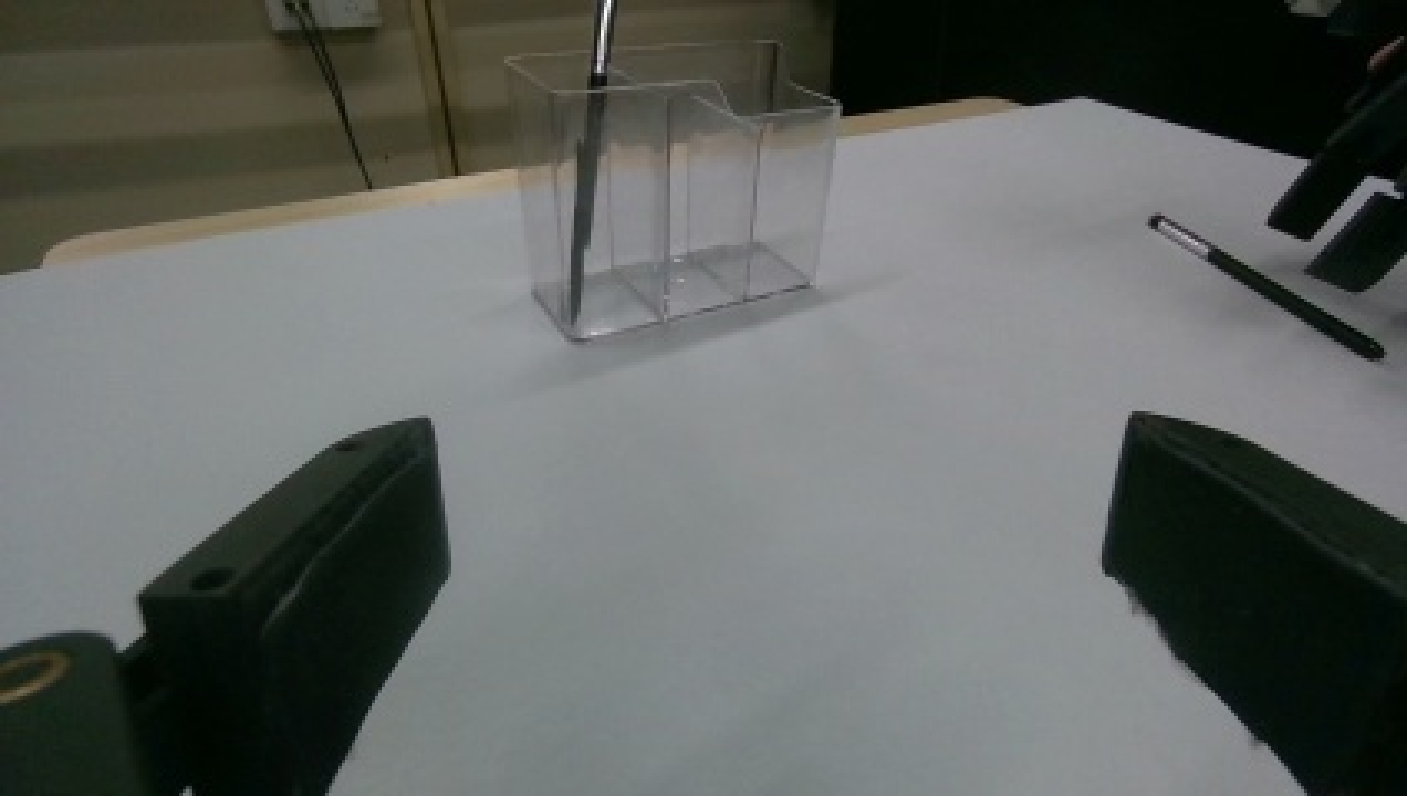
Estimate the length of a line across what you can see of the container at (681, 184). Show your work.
Real size ≈ 13.1 cm
Opposite edges: (523, 200), (830, 170)
Size in the image = √((830 - 523)² + (200 - 170)²) = 308 px
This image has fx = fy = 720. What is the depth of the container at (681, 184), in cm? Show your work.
Depth = focal length × real size / size in the image = 720 × 13.1 / 308 = 30.6 cm
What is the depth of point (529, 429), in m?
0.256
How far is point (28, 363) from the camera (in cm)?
27.7
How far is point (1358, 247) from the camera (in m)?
0.308
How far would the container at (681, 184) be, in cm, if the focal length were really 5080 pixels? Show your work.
Depth = focal length × real size / size in the image = 5080 × 13.1 / 308 = 216.1 cm
